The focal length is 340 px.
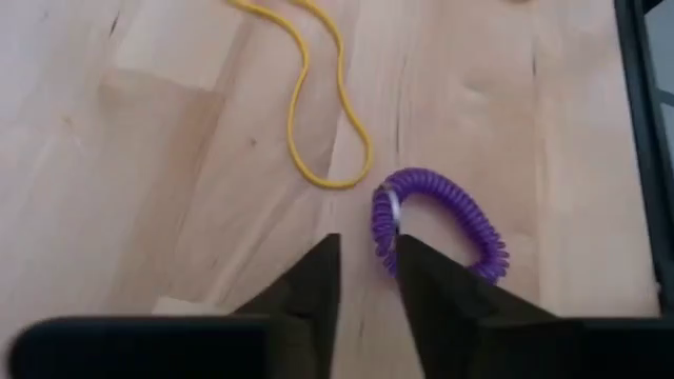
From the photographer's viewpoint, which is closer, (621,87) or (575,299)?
(575,299)

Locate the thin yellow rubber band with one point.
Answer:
[315, 105]

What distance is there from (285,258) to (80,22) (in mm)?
127

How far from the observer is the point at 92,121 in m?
0.125

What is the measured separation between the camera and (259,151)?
0.133 m

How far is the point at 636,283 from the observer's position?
14.5cm

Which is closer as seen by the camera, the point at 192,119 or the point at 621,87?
the point at 192,119

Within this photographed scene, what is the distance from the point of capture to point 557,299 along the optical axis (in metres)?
0.136

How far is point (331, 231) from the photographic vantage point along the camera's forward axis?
12.8 cm

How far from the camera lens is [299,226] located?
12.6 cm

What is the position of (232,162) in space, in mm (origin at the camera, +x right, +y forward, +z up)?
(-41, 129, 11)

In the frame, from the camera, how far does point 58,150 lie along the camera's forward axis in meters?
0.119

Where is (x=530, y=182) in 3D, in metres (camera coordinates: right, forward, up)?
(0.085, 0.152, 0.004)

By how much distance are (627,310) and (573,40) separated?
144 millimetres

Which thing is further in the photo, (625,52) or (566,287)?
(625,52)

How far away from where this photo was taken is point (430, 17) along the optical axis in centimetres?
17.5

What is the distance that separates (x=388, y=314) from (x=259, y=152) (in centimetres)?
7.7

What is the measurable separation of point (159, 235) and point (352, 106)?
0.090m
